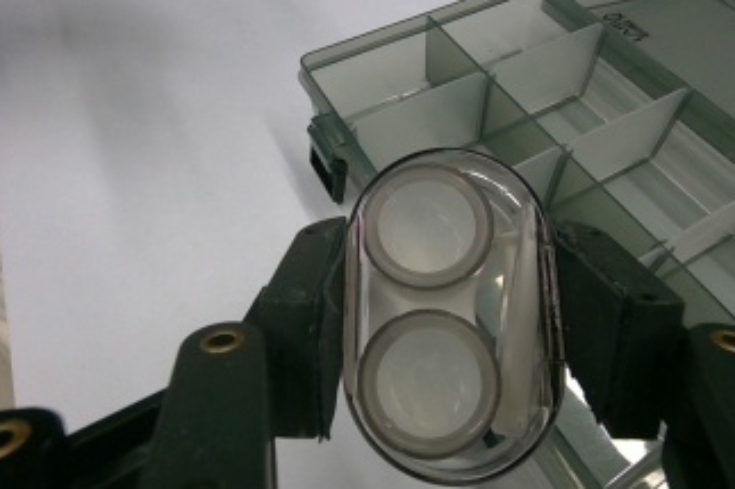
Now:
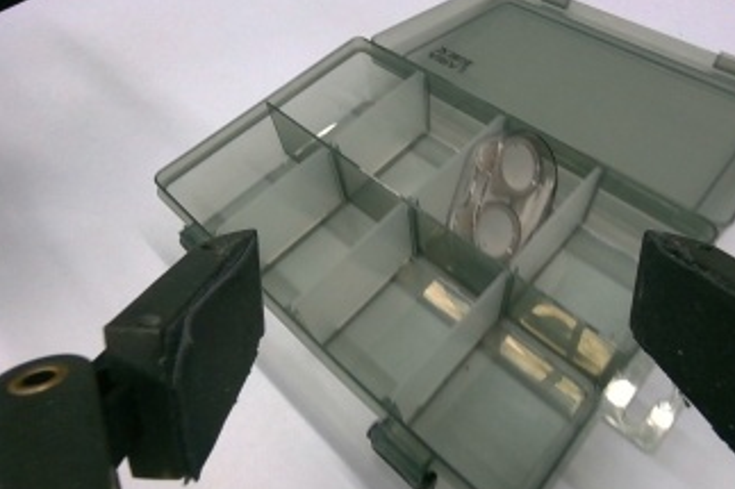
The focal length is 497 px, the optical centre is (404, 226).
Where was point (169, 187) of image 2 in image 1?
[314, 72]
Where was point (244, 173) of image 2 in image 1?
[380, 86]
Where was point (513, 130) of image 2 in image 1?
[690, 109]
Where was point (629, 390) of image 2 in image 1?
out of view
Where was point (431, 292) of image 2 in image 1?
hidden
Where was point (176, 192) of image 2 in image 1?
[320, 78]
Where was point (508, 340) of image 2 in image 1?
hidden
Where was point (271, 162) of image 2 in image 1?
[408, 84]
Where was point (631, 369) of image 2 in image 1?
out of view
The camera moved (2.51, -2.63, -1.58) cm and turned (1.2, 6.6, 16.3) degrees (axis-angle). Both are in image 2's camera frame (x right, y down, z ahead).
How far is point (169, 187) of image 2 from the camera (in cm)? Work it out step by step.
Match in image 1: (314, 72)
Lens distortion: small
Corrected for the turn = (314, 72) rotated by (-1.2, -6.6, -16.3) degrees = (215, 119)
Shift in y = 119 - 187 = -68 px
Pixels from centre = 119 - 226 = -107 px
Depth = (focal length * move down - pixels from centre * move ahead) / shift = (497 * (-2.63) - (-107) * (-1.58)) / (-68) = (-1307.11 - 169.06) / (-68) = -1476.17 / (-68) = 21.7 cm
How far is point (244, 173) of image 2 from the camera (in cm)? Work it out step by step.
Match in image 1: (380, 86)
Lens distortion: small
Corrected for the turn = (380, 86) rotated by (-1.2, -6.6, -16.3) degrees = (286, 115)
Shift in y = 115 - 173 = -58 px
Pixels from centre = 115 - 226 = -111 px
Depth = (focal length * move down - pixels from centre * move ahead) / shift = (497 * (-2.63) - (-111) * (-1.58)) / (-58) = (-1307.11 - 175.38) / (-58) = -1482.49 / (-58) = 25.6 cm
